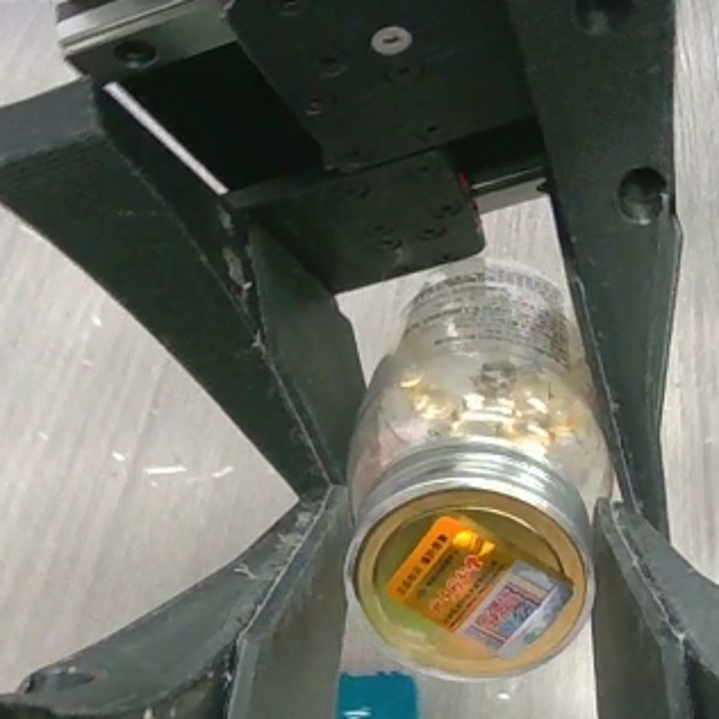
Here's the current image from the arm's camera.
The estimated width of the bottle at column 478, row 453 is 2 in.
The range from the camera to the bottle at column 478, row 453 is 5 in.
